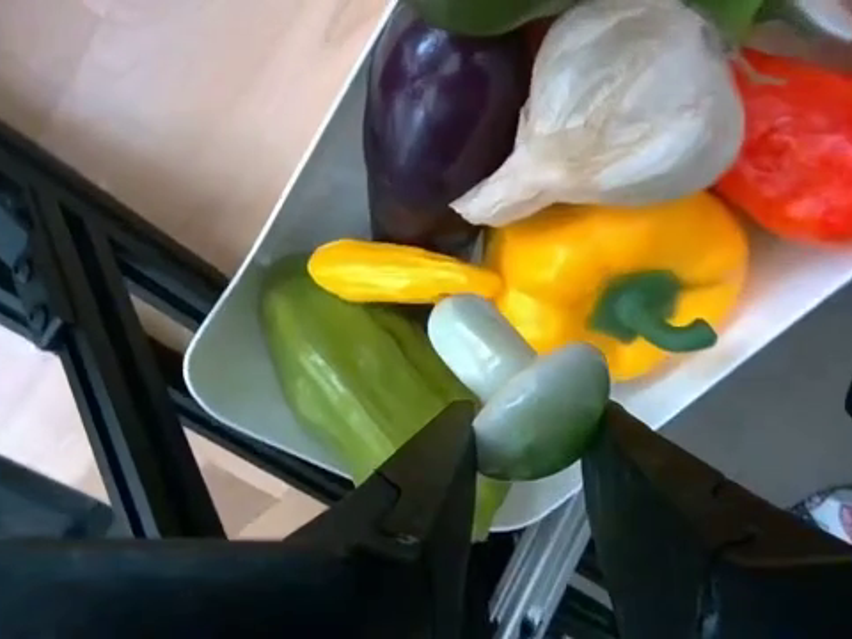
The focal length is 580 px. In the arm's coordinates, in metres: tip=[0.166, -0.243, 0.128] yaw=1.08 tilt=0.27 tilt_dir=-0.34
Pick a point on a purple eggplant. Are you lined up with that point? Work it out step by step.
Purple eggplant: pixel (437, 107)
Where the gripper would land: (482, 248)
Offset right in the picture ≈ -0.012 m
Offset up in the picture ≈ 0.042 m
Picture right, in the arm's axes = (cos(yaw), sin(yaw)) = (cos(1.08), sin(1.08)) = (0.471, 0.882)
Picture up, in the arm's axes = (-sin(yaw), cos(yaw)) = (-0.882, 0.471)
Move = offset right × picture right + offset up × picture up = -0.012 × (0.471, 0.882) + 0.042 × (-0.882, 0.471) = (-0.043, 0.009) m
Goal = tip + move = (0.166, -0.243) + (-0.043, 0.009) = (0.123, -0.234) m
Distance to move = √((-0.043)² + 0.009²) = 0.044 m
Lined up (within 0.02 m)? 0.044 ≥ 0.02, so no
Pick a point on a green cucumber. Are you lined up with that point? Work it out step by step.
Green cucumber: pixel (357, 362)
Where the gripper would land: (482, 248)
Offset right in the picture ≈ -0.039 m
Offset up in the picture ≈ -0.033 m
Picture right, in the arm's axes = (cos(yaw), sin(yaw)) = (cos(1.08), sin(1.08)) = (0.471, 0.882)
Picture up, in the arm's axes = (-sin(yaw), cos(yaw)) = (-0.882, 0.471)
Move = offset right × picture right + offset up × picture up = -0.039 × (0.471, 0.882) + (-0.033) × (-0.882, 0.471) = (0.011, -0.050) m
Goal = tip + move = (0.166, -0.243) + (0.011, -0.050) = (0.177, -0.293) m
Distance to move = √(0.011² + (-0.050)²) = 0.051 m
Lined up (within 0.02 m)? 0.051 ≥ 0.02, so no
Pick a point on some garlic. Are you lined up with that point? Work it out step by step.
Garlic: pixel (613, 98)
Where the gripper would land: (482, 248)
Offset right in the picture ≈ 0.023 m
Offset up in the picture ≈ 0.051 m
Picture right, in the arm's axes = (cos(yaw), sin(yaw)) = (cos(1.08), sin(1.08)) = (0.471, 0.882)
Picture up, in the arm's axes = (-sin(yaw), cos(yaw)) = (-0.882, 0.471)
Move = offset right × picture right + offset up × picture up = 0.023 × (0.471, 0.882) + 0.051 × (-0.882, 0.471) = (-0.034, 0.044) m
Goal = tip + move = (0.166, -0.243) + (-0.034, 0.044) = (0.132, -0.199) m
Distance to move = √((-0.034)² + 0.044²) = 0.056 m
Lined up (within 0.02 m)? 0.056 ≥ 0.02, so no
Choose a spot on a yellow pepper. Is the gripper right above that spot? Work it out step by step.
Yellow pepper: pixel (631, 267)
Where the gripper would land: (482, 248)
Offset right in the picture ≈ 0.040 m
Offset up in the picture ≈ 0.002 m
Picture right, in the arm's axes = (cos(yaw), sin(yaw)) = (cos(1.08), sin(1.08)) = (0.471, 0.882)
Picture up, in the arm's axes = (-sin(yaw), cos(yaw)) = (-0.882, 0.471)
Move = offset right × picture right + offset up × picture up = 0.040 × (0.471, 0.882) + 0.002 × (-0.882, 0.471) = (0.017, 0.036) m
Goal = tip + move = (0.166, -0.243) + (0.017, 0.036) = (0.183, -0.207) m
Distance to move = √(0.017² + 0.036²) = 0.040 m
Lined up (within 0.02 m)? 0.040 ≥ 0.02, so no
